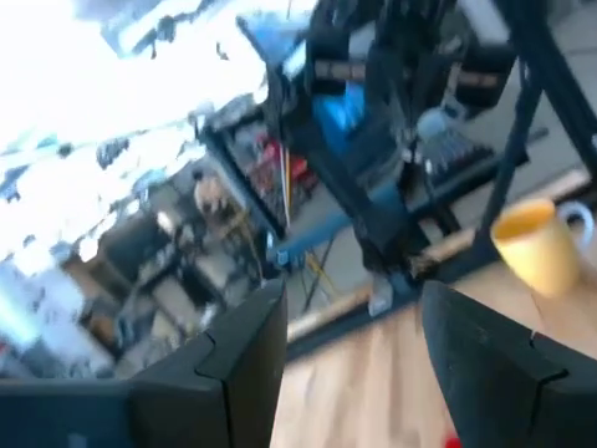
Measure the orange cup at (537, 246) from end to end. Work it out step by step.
Real size ~ 10.7 cm
Opposite edges: (526, 281), (551, 203)
Size in pixels = sqrt((551 - 526)**2 + (281 - 203)**2) = 82 px
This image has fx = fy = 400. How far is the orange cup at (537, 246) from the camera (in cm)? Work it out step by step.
Depth = focal length * real size / size in pixels = 400 * 10.7 / 82 = 52.2 cm
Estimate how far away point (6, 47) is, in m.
3.11
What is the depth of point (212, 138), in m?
1.05
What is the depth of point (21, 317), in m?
3.87
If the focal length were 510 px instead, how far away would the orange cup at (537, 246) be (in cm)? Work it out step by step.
Depth = focal length * real size / size in pixels = 510 * 10.7 / 82 = 66.5 cm
